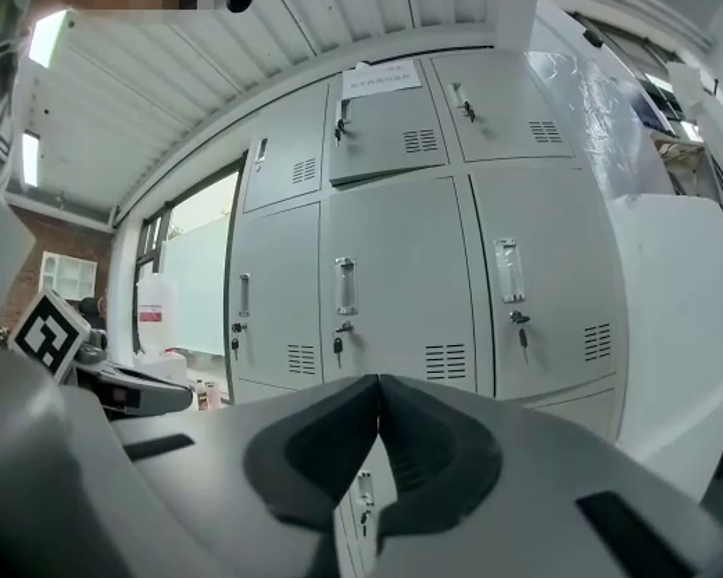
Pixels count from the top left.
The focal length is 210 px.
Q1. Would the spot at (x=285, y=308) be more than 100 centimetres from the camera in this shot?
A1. no

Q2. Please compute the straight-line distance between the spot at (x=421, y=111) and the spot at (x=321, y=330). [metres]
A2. 0.554 metres

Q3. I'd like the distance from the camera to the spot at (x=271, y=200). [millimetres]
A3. 511 millimetres

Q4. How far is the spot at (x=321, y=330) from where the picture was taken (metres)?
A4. 0.430 metres

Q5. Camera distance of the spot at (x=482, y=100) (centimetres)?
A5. 33.9 centimetres

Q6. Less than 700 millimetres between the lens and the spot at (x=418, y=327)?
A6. yes

